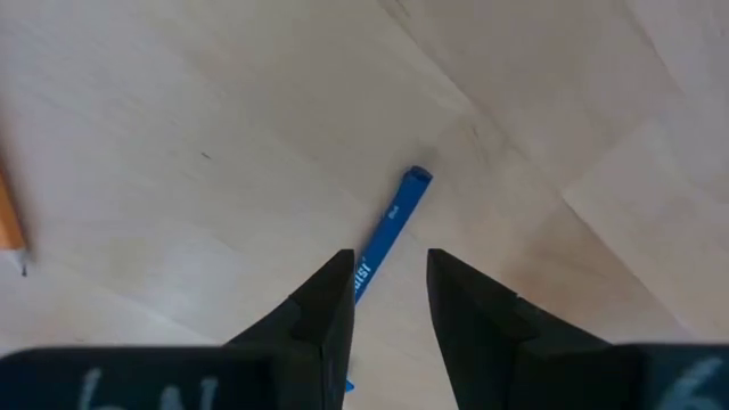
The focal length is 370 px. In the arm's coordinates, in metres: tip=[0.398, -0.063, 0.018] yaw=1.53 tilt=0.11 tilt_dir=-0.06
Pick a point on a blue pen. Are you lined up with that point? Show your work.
Blue pen: pixel (383, 229)
Where the gripper would land: (395, 227)
Gap right in the picture ≈ -0.004 m
Gap up in the picture ≈ -0.001 m
Picture right, in the arm's axes = (cos(yaw), sin(yaw)) = (cos(1.53), sin(1.53)) = (0.041, 0.999)
Picture up, in the arm's axes = (-sin(yaw), cos(yaw)) = (-0.999, 0.041)
Move = gap right × picture right + gap up × picture up = -0.004 × (0.041, 0.999) + (-0.001) × (-0.999, 0.041) = (0.001, -0.004) m
New position = tip + move = (0.398, -0.063) + (0.001, -0.004) = (0.399, -0.067) m
Length of the move = √(0.001² + (-0.004)²) = 0.004 m
Lined up (within 0.02 m)? 0.004 < 0.02, so yes
